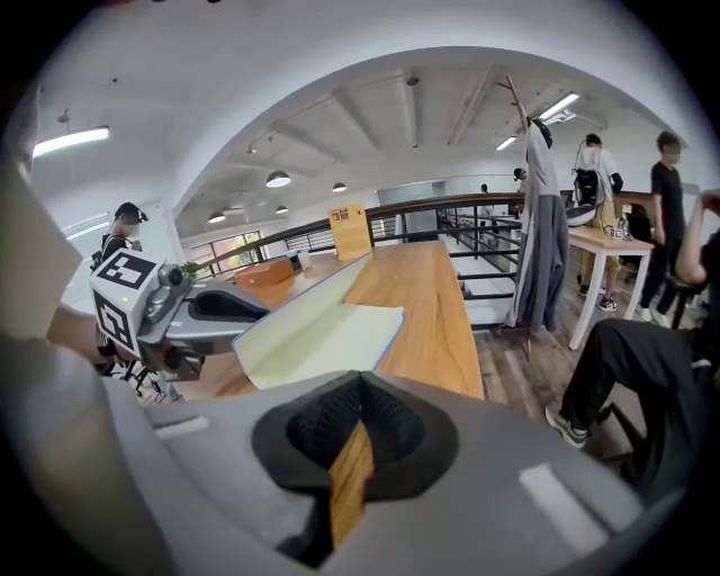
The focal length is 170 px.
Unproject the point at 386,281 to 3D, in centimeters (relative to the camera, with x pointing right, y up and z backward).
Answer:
(6.4, 0.9, -43.2)

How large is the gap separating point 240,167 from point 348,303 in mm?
5420

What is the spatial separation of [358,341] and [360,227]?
0.591 meters

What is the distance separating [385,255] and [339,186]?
19.857ft

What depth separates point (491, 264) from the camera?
2.055m

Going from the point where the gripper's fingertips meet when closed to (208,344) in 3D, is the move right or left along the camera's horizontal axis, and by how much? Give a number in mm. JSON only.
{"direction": "left", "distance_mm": 137}

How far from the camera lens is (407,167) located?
507.7 centimetres

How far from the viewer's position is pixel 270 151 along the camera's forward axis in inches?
135.93

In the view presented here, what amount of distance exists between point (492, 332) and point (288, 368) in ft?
4.789

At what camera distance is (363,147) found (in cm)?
469.9

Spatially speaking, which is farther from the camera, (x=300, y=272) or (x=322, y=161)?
(x=322, y=161)

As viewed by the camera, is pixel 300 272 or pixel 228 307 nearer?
pixel 228 307

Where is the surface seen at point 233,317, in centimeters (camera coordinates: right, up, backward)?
(-13.0, -3.3, -14.5)

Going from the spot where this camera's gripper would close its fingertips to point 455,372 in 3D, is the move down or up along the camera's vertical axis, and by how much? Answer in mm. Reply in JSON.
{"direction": "down", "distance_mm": 41}

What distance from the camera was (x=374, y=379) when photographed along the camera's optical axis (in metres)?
0.091

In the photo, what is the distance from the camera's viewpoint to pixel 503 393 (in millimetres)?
663

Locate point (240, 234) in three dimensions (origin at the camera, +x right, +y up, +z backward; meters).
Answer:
(-4.680, 1.954, -5.549)

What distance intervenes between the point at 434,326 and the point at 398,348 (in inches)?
2.64

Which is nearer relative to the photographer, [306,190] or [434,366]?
[434,366]

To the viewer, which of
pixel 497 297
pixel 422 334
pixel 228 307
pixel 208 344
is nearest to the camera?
pixel 208 344

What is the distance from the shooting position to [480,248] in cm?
241.2

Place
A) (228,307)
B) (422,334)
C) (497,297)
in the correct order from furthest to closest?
(497,297) > (422,334) > (228,307)

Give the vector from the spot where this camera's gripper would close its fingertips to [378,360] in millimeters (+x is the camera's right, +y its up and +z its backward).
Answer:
(28, -40, -90)

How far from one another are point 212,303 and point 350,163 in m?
6.790

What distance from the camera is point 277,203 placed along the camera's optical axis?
6205 millimetres

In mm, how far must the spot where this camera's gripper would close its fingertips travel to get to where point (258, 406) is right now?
64

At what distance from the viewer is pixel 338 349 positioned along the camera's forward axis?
22.6 centimetres
